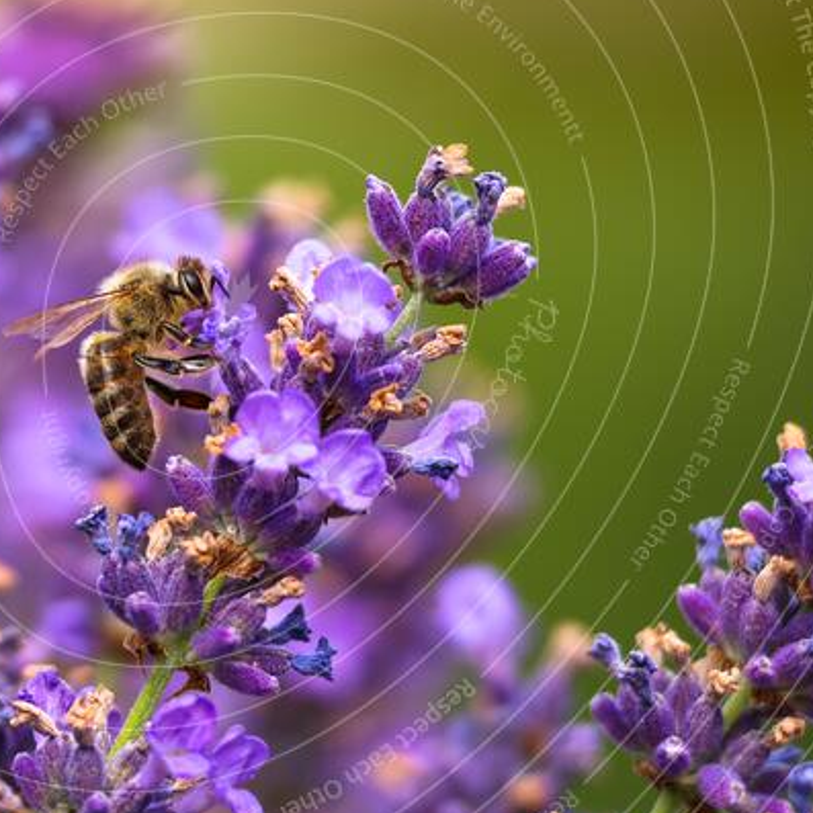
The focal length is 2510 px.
In the actual world, the lavender flower spike at (451, 232) is how far from the green stem at (134, 732), in cm? Format: JSON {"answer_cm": 3.4}
Which sits closer to the camera, the lavender flower at (130, 768) or the honey bee, in this frame? Format: JSON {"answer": "lavender flower"}
What's the depth to the green stem at (134, 732), in cm? Format: JSON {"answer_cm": 14.2}
